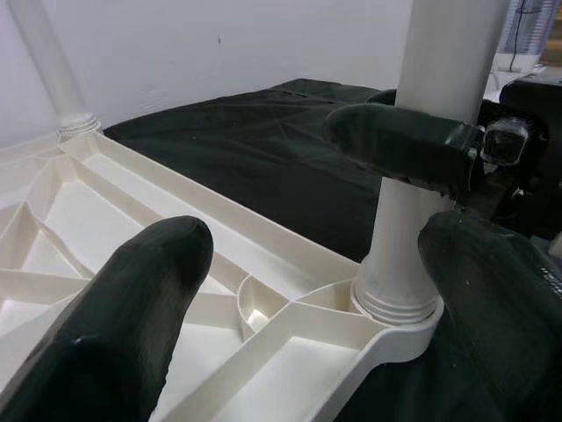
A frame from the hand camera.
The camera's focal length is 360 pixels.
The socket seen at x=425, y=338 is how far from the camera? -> About 20.0 cm from the camera.
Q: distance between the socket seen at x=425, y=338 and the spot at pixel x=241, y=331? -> That's roughly 10.6 cm.
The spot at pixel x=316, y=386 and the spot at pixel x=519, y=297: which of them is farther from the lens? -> The spot at pixel x=316, y=386 sits farther back.
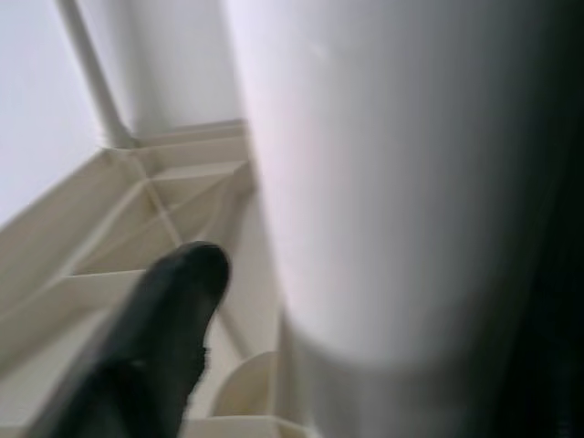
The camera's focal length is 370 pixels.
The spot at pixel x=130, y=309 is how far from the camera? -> About 6.5 cm from the camera.
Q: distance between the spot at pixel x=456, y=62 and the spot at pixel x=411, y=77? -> That's roughly 0.9 cm.
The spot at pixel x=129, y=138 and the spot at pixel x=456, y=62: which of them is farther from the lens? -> The spot at pixel x=129, y=138 sits farther back.
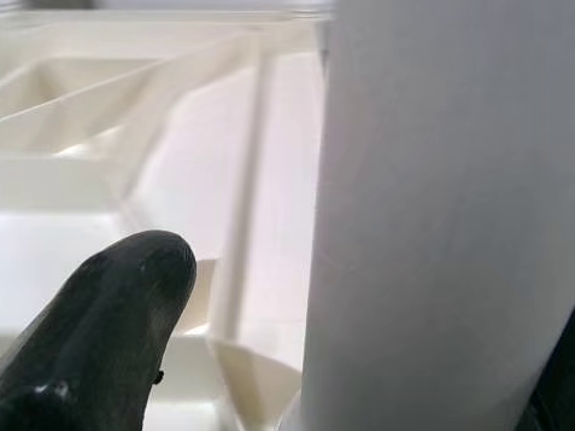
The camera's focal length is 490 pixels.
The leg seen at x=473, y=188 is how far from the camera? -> About 5.1 cm from the camera.
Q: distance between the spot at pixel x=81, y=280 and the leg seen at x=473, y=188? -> That's roughly 5.5 cm.
